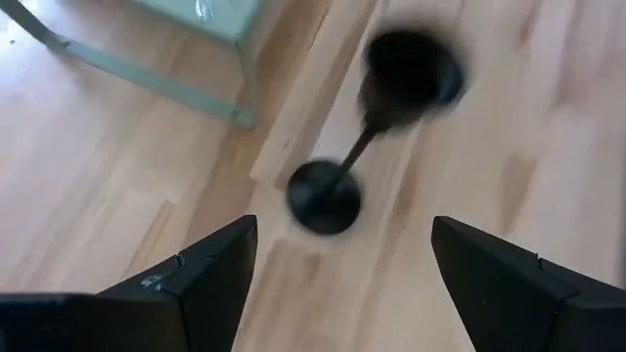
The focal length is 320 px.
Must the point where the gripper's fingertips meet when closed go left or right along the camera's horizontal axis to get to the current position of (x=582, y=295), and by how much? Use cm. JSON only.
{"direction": "right", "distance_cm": 3.8}

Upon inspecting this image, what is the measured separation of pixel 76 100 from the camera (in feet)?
0.94

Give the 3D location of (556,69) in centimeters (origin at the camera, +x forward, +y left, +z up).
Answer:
(37.6, -28.9, 13.1)

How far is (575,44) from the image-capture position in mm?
391

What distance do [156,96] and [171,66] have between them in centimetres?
3.4

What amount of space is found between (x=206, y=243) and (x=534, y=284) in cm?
7.3

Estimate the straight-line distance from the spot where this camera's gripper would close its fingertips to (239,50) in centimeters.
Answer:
12.2

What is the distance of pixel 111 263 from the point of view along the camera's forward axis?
258 mm

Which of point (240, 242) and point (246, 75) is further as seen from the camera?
point (246, 75)

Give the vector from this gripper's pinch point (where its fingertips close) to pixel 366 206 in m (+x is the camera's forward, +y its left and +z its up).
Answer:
(0.192, -0.039, -0.008)

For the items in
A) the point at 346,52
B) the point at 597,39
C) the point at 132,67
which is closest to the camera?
the point at 132,67

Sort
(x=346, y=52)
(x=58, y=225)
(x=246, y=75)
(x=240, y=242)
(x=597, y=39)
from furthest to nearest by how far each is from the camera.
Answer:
(x=597, y=39) > (x=346, y=52) > (x=58, y=225) > (x=246, y=75) > (x=240, y=242)

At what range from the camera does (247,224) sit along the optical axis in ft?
0.31

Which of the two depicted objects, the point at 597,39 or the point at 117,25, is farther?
the point at 597,39

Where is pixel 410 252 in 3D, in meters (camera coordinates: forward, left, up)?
(0.295, -0.089, -0.069)

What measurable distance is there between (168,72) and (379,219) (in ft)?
0.81

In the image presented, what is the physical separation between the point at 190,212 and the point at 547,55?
442mm

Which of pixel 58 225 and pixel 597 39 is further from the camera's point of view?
pixel 597 39

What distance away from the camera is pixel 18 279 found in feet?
0.81

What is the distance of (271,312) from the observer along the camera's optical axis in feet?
0.87

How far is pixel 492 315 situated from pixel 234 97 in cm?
28.7

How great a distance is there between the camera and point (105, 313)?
0.04m

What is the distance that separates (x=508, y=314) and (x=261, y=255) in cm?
22.9

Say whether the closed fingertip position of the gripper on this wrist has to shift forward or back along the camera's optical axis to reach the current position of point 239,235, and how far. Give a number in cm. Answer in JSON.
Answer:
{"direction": "back", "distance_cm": 2.2}

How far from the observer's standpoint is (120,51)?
0.30 meters

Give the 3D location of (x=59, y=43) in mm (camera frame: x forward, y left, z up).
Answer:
(296, 242, 128)

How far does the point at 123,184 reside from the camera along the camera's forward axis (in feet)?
0.90
